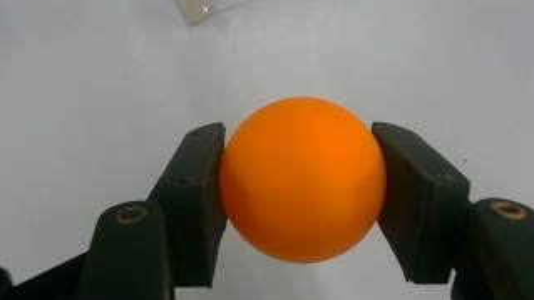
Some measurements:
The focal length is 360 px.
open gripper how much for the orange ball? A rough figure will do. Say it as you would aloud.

forty-two millimetres

